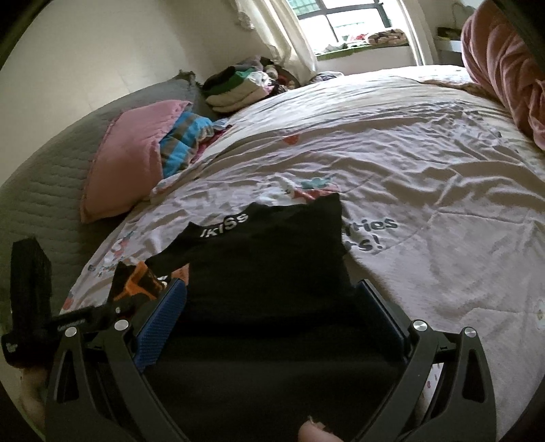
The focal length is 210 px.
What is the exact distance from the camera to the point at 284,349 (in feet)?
0.55

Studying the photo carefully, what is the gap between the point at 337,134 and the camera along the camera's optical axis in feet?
1.43

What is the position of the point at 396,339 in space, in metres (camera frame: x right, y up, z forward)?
(0.050, -0.046, 0.062)

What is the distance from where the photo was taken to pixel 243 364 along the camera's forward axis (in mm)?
162

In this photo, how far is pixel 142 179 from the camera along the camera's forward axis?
2.046 ft

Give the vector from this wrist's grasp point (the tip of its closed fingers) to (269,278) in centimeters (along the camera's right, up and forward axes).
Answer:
(-0.3, -2.7, 10.8)

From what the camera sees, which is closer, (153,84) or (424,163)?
(424,163)

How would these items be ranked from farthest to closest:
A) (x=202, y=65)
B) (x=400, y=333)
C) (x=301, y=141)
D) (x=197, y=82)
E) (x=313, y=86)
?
(x=202, y=65) > (x=197, y=82) > (x=313, y=86) > (x=301, y=141) > (x=400, y=333)

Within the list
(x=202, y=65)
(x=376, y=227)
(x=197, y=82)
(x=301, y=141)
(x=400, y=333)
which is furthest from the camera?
(x=202, y=65)

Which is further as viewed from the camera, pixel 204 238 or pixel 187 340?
pixel 204 238

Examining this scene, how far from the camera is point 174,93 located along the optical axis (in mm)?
1254

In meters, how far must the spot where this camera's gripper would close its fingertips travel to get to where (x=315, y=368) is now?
0.09

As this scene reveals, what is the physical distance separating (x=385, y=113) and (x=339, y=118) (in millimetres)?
138

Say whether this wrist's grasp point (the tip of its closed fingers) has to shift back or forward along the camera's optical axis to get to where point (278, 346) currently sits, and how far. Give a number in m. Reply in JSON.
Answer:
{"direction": "forward", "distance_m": 0.042}

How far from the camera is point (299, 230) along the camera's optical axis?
0.27 m

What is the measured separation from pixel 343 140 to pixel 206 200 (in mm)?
341

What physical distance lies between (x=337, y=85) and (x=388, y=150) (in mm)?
957

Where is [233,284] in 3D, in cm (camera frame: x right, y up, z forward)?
(-4.6, -7.6, 25.1)

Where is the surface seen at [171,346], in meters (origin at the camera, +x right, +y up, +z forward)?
(-0.120, -0.150, 0.201)

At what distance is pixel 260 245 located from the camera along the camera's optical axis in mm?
281

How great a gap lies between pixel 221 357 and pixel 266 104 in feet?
4.65

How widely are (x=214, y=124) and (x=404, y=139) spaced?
1.01m

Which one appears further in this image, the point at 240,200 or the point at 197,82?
the point at 197,82

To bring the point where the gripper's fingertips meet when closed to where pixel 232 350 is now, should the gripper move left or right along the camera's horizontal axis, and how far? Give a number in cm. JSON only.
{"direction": "left", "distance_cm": 4.0}

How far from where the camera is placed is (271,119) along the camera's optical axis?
844mm

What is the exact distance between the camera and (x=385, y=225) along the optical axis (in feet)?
0.75

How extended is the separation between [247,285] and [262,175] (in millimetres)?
280
